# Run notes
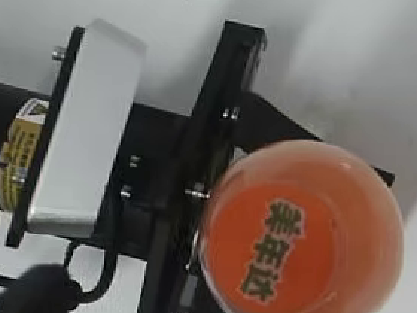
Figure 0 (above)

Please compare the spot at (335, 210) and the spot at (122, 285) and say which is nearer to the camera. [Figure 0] spot at (335, 210)
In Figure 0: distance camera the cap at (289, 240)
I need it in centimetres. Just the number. 15.1
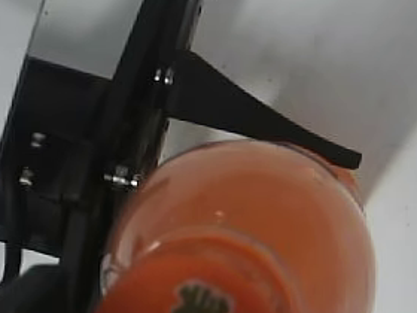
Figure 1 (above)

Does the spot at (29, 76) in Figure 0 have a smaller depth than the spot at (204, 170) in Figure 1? no
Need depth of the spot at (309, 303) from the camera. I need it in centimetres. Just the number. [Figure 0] 15.0
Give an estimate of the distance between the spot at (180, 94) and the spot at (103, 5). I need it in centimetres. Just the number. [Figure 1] 11.1
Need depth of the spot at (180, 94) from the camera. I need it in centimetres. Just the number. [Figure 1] 25.0
